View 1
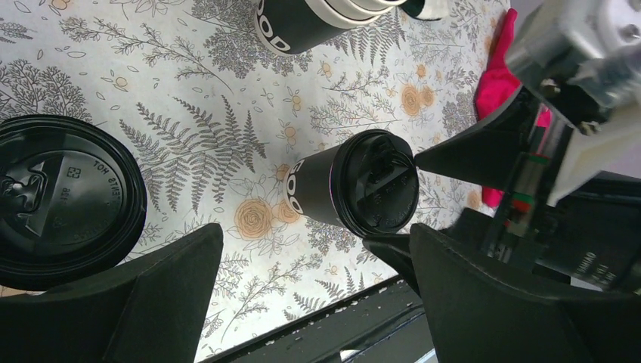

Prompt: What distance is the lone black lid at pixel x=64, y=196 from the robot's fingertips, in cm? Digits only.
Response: 16.0

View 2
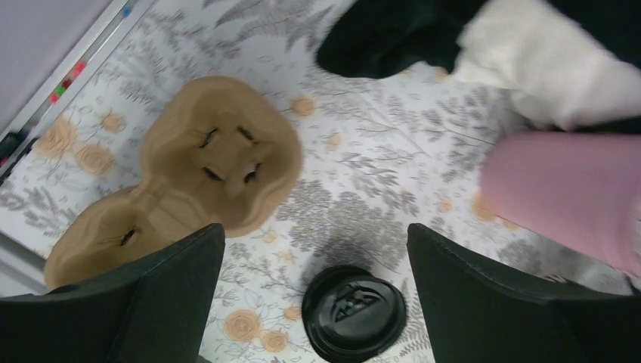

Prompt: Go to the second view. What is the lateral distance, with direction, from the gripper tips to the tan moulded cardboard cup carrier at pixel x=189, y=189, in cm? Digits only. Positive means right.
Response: -9.8

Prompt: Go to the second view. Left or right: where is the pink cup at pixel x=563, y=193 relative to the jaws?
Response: right

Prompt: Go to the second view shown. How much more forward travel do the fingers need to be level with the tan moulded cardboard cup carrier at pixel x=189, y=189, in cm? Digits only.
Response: 7.3

